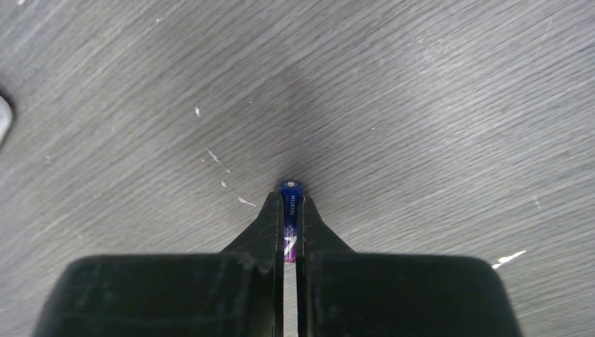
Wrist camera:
Q1. Tell me the distance from the viewpoint to the purple-blue battery at pixel (x=290, y=207). (Unit: centimetres) Use a full sentence.
A1. The purple-blue battery at pixel (x=290, y=207) lies at roughly 12.6 centimetres from the camera.

Q2. What's the as-the-crow-flies distance from the purple-blue battery at pixel (x=290, y=207) to pixel (x=41, y=272)? (Unit: centimetres) Use a full sentence.
A2. From the purple-blue battery at pixel (x=290, y=207) to pixel (x=41, y=272) it is 18.5 centimetres.

Q3. distance camera pixel (x=357, y=50)
(Unit: centimetres) Use a full sentence.
A3. In this image, the depth of pixel (x=357, y=50) is roughly 12.4 centimetres.

